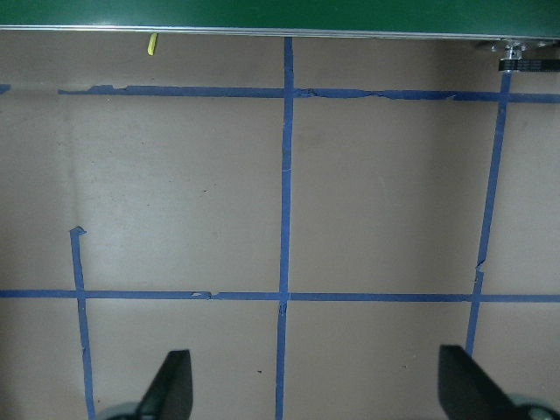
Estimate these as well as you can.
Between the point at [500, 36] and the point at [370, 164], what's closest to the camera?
The point at [500, 36] is nearer the lens.
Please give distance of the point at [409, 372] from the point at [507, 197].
I'd say 9.9 inches.
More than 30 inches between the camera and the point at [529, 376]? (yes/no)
No.
